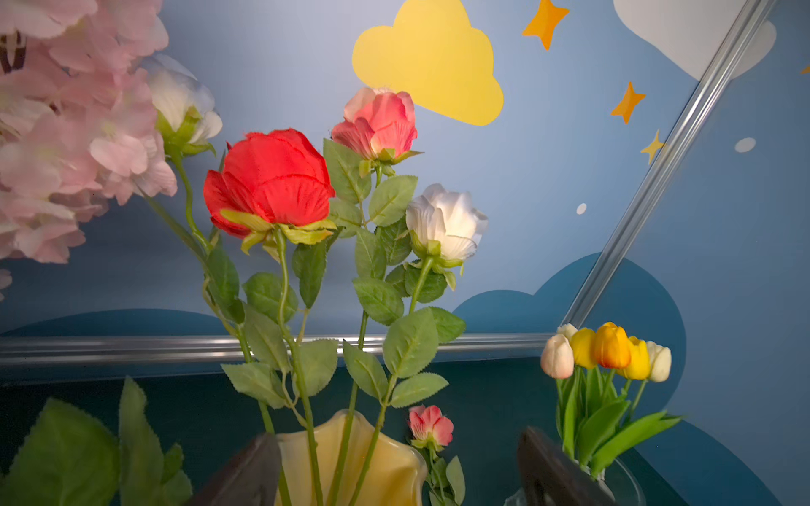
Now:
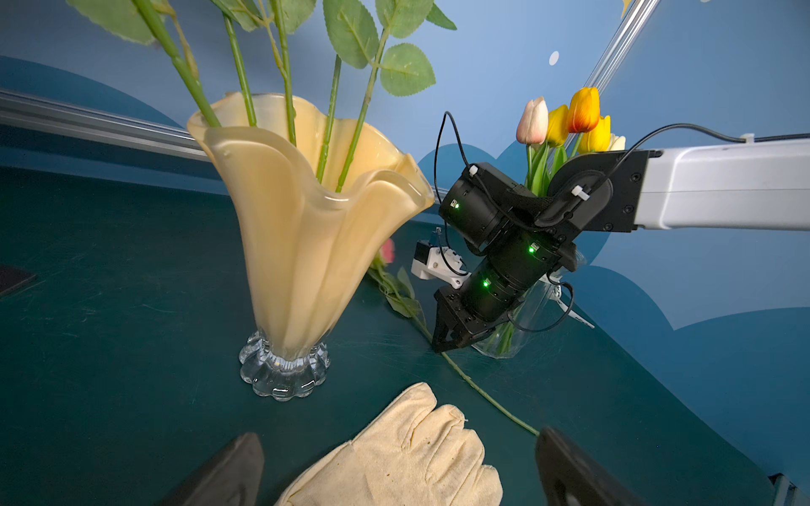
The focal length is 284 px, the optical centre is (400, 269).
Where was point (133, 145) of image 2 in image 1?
[205, 356]
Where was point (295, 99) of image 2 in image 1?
[316, 432]
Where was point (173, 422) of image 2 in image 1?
out of view
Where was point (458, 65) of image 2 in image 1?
[484, 235]
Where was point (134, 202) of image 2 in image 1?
[198, 408]
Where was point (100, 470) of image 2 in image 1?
out of view
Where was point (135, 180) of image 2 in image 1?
[204, 374]
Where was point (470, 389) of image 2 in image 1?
out of view
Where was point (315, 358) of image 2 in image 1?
out of view
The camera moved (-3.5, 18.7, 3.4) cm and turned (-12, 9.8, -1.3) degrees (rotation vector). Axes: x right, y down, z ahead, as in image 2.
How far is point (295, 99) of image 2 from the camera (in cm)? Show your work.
Match in image 1: (316, 432)
Lens distortion: small, but non-square pixels can throw off triangulation
Estimated depth ≈ 20.4 cm
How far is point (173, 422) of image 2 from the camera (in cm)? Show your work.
Match in image 1: out of view, so can't triangulate
Estimated depth ≈ 22.4 cm
